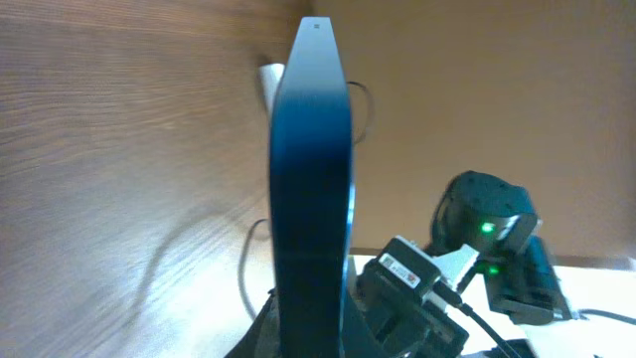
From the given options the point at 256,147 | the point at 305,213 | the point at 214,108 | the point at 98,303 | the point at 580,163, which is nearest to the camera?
the point at 305,213

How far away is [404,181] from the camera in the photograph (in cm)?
93.7

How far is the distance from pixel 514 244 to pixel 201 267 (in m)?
0.348

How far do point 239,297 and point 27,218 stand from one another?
298 mm

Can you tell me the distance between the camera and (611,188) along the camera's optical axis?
78.2 cm

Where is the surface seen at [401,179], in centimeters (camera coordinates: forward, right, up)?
(93.9, 24.1, 0.3)

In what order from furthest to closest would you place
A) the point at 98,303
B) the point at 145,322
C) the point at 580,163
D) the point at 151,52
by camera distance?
the point at 580,163 > the point at 151,52 > the point at 145,322 > the point at 98,303

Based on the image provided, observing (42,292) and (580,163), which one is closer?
(42,292)

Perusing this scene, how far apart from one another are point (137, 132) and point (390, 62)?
0.689 metres

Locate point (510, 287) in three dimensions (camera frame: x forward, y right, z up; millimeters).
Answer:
(299, 179, -100)

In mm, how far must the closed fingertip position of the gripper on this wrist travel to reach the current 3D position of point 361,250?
977

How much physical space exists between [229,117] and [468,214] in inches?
14.21

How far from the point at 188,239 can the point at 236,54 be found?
0.303 meters

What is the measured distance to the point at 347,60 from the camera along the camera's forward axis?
0.888 meters

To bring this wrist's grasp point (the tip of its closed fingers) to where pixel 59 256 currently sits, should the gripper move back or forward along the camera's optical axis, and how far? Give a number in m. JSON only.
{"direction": "forward", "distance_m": 0.160}

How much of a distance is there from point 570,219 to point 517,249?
0.727 metres

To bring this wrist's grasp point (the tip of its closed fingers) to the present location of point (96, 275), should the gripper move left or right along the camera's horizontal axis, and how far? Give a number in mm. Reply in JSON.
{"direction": "left", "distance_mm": 195}

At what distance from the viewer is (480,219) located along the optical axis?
261 millimetres

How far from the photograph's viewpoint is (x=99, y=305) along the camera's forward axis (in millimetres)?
282

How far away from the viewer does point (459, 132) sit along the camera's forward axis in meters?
0.847

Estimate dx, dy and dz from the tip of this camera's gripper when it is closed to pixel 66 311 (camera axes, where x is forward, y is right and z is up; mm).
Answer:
(161, -202, -72)

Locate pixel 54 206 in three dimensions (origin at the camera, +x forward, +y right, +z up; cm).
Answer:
(25.5, -21.2, -2.1)

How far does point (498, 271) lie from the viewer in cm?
30.7

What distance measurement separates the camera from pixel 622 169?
76.3cm

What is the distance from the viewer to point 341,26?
0.864 metres

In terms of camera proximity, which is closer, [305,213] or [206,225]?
[305,213]

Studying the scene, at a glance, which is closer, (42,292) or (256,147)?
(42,292)
